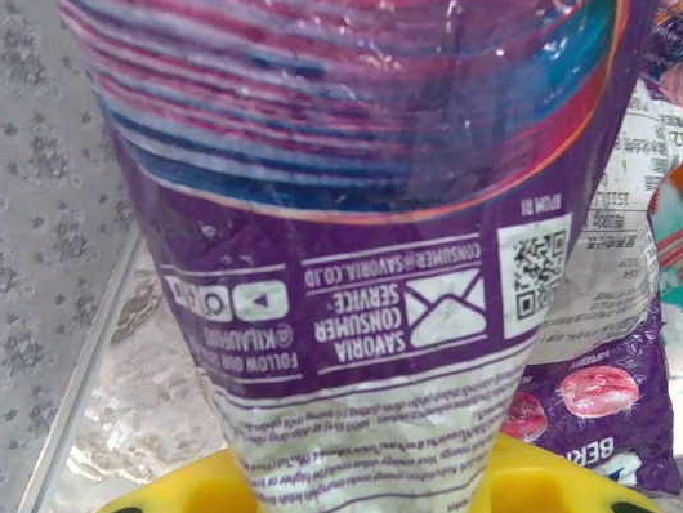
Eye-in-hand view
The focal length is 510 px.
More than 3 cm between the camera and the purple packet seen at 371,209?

yes

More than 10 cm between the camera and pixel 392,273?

no

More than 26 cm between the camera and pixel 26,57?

yes

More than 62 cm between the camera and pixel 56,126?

no

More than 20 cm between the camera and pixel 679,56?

no

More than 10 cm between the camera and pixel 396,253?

no

